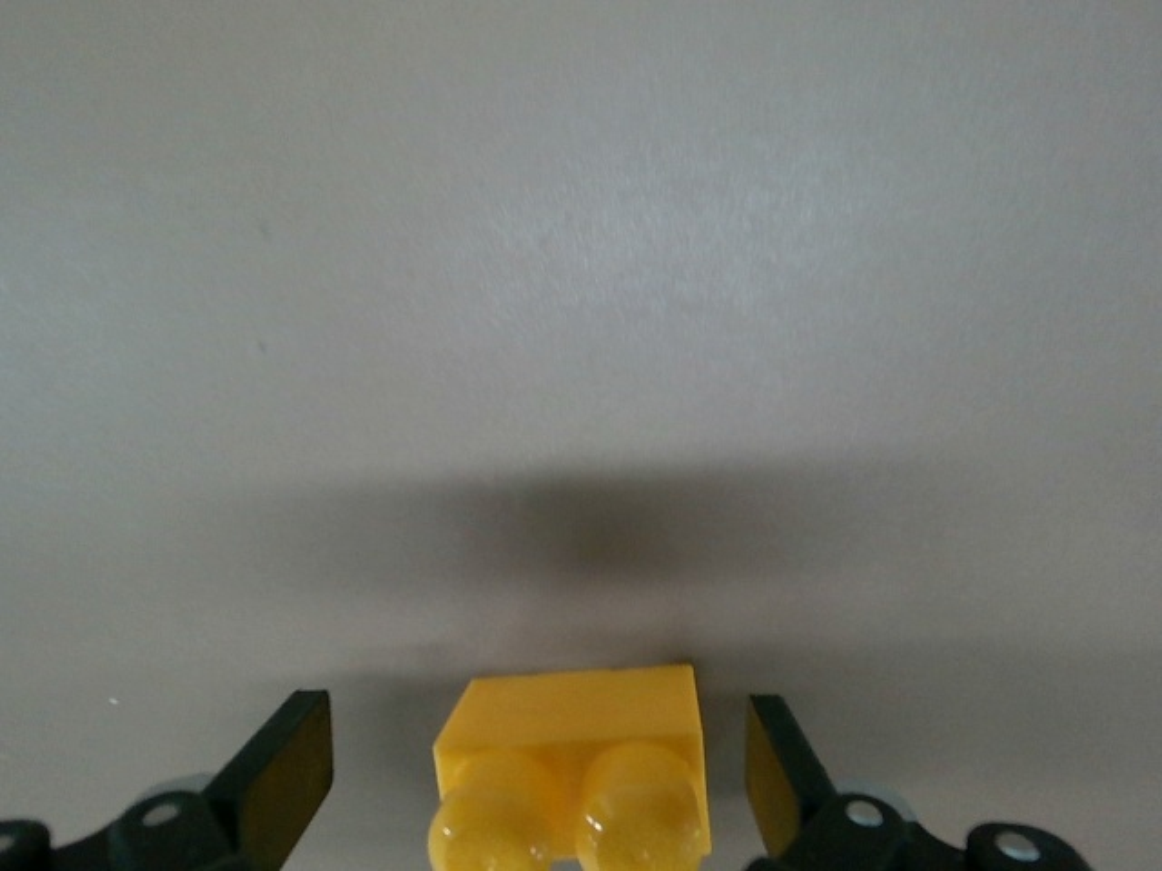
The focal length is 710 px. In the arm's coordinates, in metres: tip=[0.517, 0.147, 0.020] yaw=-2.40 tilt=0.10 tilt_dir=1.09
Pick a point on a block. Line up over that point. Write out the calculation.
Block: at (569, 773)
Spot straight below the gripper: (542, 709)
Offset right in the picture ~ 0.008 m
Offset up in the picture ~ -0.009 m
Picture right, in the arm's axes = (cos(yaw), sin(yaw)) = (cos(-2.40), sin(-2.40)) = (-0.737, -0.675)
Picture up, in the arm's axes = (-sin(yaw), cos(yaw)) = (0.675, -0.737)
Move = offset right * picture right + offset up * picture up = 0.008 * (-0.737, -0.675) + (-0.009) * (0.675, -0.737) = (-0.012, 0.001) m
New position = tip + move = (0.517, 0.147) + (-0.012, 0.001) = (0.505, 0.148) m
Length of the move = sqrt((-0.012)**2 + 0.001**2) = 0.012 m
Lined up before the move (within 0.02 m)? 0.012 < 0.02, so yes
